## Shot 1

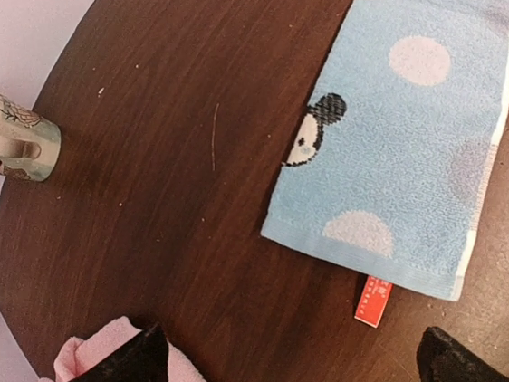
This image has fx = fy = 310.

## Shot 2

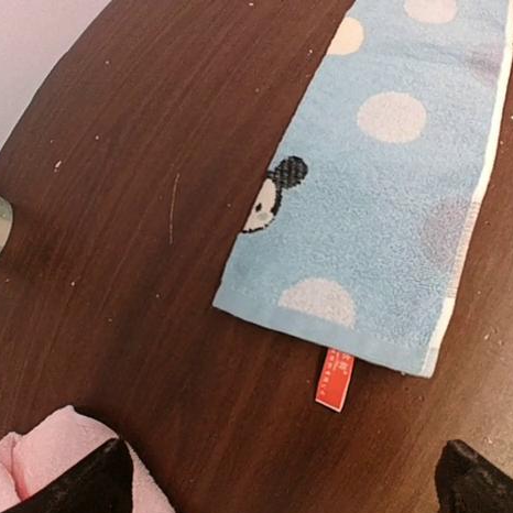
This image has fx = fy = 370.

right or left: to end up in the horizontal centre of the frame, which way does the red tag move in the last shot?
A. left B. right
A
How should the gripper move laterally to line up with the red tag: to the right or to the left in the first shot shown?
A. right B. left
A
